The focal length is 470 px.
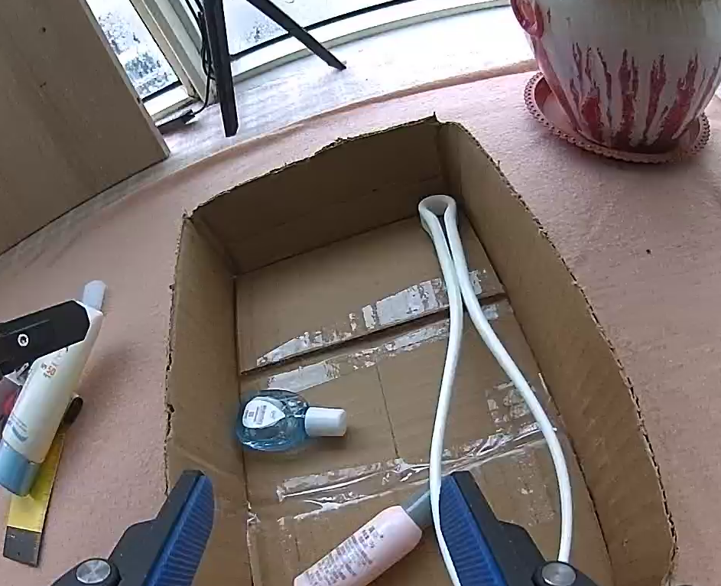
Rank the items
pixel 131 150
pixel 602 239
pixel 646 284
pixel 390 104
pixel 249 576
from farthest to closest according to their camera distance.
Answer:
pixel 131 150 > pixel 390 104 > pixel 602 239 > pixel 646 284 > pixel 249 576

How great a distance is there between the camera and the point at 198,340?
0.23m

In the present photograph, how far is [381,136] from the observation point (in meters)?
0.26

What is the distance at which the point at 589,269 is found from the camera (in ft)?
0.80

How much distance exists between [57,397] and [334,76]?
41.1cm

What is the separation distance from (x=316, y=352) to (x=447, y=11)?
1.596 feet

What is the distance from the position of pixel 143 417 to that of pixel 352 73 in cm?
39.5

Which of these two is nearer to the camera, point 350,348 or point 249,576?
point 249,576

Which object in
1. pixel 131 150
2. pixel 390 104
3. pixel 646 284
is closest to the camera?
pixel 646 284

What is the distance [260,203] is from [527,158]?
0.609ft

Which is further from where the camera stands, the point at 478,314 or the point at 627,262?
the point at 627,262

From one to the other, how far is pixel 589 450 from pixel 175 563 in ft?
0.52

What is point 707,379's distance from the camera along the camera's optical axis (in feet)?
0.61

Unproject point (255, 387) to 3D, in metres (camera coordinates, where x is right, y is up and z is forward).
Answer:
(-0.057, -0.051, 0.249)

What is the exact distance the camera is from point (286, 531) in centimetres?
19.5

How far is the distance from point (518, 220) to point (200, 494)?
174mm

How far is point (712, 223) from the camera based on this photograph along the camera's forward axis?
0.24 metres

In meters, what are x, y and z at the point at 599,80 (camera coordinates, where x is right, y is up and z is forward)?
(0.145, 0.133, 0.240)

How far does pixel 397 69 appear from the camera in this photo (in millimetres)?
451

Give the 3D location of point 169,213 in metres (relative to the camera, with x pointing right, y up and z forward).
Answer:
(-0.167, 0.074, 0.393)

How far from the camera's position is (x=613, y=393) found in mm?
147

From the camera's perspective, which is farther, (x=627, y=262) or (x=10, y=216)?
(x=10, y=216)

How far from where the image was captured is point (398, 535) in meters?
0.17
